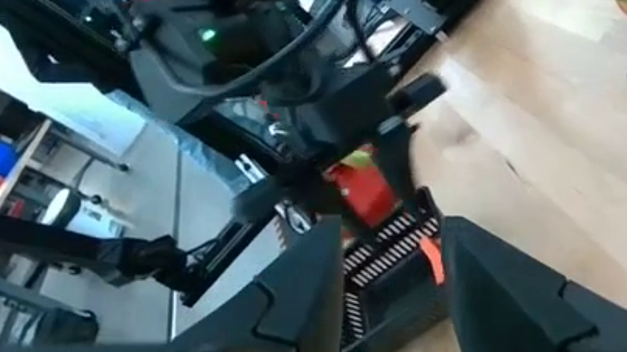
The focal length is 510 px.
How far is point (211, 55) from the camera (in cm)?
31.6
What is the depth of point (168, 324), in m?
2.92
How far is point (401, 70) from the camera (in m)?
0.73
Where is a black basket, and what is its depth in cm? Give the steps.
Position in the image: (393, 293)
Endpoints: (394, 214), (394, 351)
Size in the image = 351 - 214 = 137 px
Physical size ≈ 12.5 cm
Depth = focal length * physical size / size in the image = 510 * 12.5 / 137 = 46.5 cm
